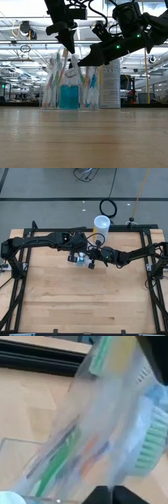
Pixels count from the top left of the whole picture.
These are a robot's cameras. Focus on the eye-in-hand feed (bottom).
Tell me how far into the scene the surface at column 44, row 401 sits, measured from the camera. 0.439 m from the camera.
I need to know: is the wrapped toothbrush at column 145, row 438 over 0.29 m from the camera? No.
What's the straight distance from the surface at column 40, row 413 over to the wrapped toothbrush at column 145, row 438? It comes to 0.303 m.
